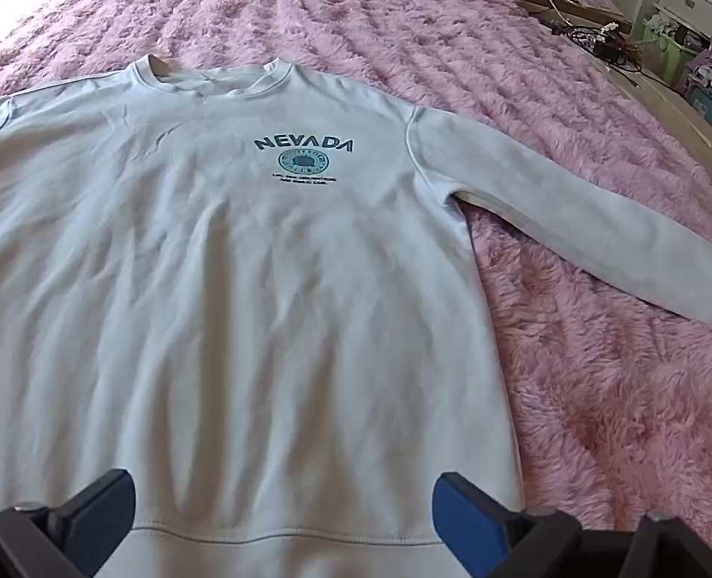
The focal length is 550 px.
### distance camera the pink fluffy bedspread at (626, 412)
0.368 m

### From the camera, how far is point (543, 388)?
0.364 m

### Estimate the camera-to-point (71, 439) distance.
0.285 m

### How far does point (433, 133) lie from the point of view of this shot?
0.598 m

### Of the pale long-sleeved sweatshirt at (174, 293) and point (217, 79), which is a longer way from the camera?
Point (217, 79)

